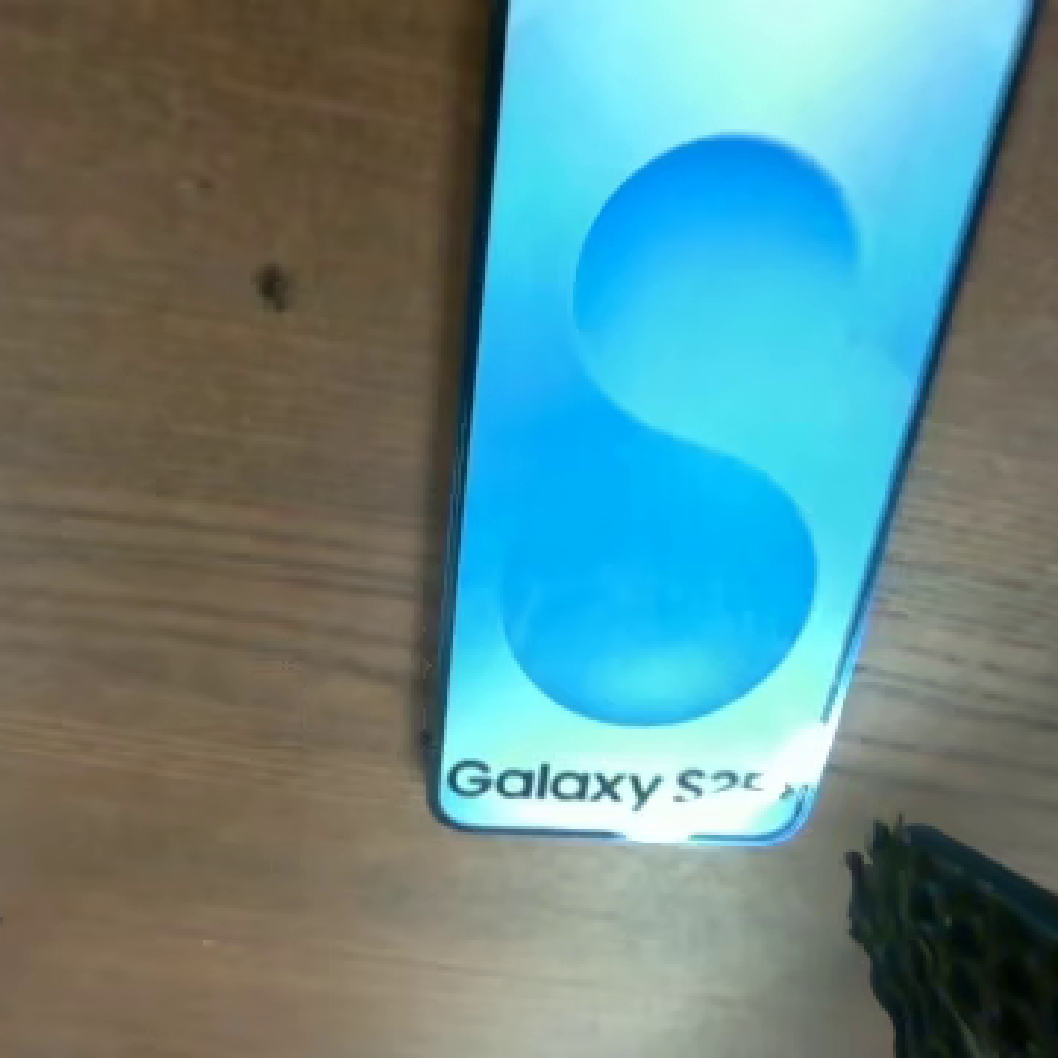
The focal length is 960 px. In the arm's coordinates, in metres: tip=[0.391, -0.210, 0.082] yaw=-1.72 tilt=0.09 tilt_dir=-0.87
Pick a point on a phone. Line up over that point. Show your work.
Phone: pixel (703, 442)
Where the gripper would land: (407, 541)
Gap right in the picture ≈ 0.048 m
Gap up in the picture ≈ 0.021 m
Picture right, in the arm's axes = (cos(yaw), sin(yaw)) = (cos(-1.72), sin(-1.72)) = (-0.149, -0.989)
Picture up, in the arm's axes = (-sin(yaw), cos(yaw)) = (0.989, -0.149)
Move = gap right * picture right + gap up * picture up = 0.048 * (-0.149, -0.989) + 0.021 * (0.989, -0.149) = (0.014, -0.051) m
New position = tip + move = (0.391, -0.210) + (0.014, -0.051) = (0.405, -0.261) m
Distance to move = sqrt(0.014^2 + (-0.051)^2) = 0.053 m
Lined up before the move (within 0.02 m)? 0.053 >= 0.02, so no
